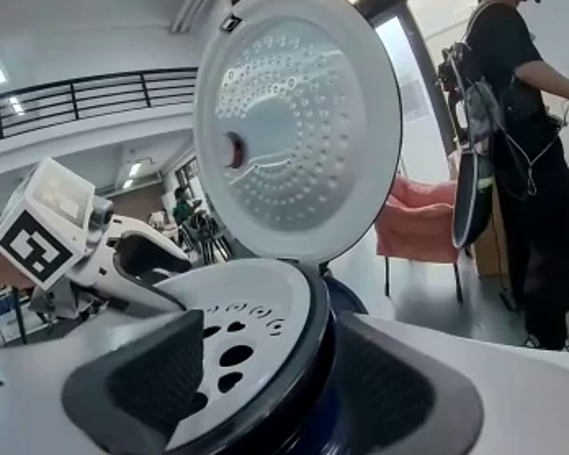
Along the viewing direction, how far away is the spot at pixel 244,82? Give it in cm. No need to be exact.
22 centimeters.
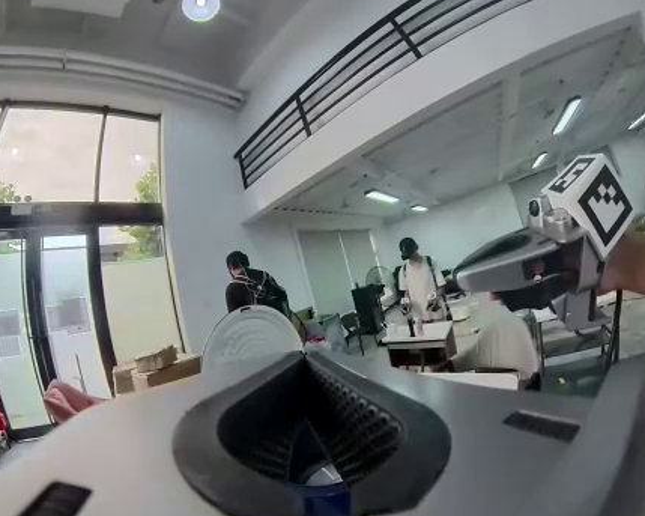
Along the viewing direction, how far away is the spot at pixel 290,39? Give it in cm. No need to be exact.
251 centimeters.
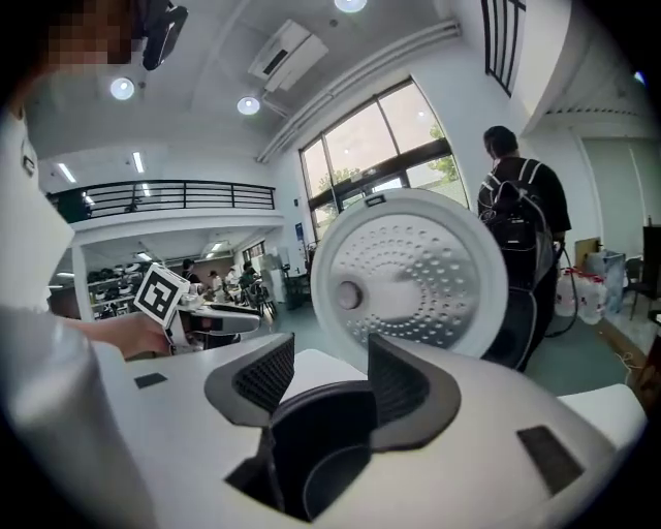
Along the viewing direction, how far away is the spot at pixel 347,340? Give it in cm. No need to be exact.
23 centimeters.
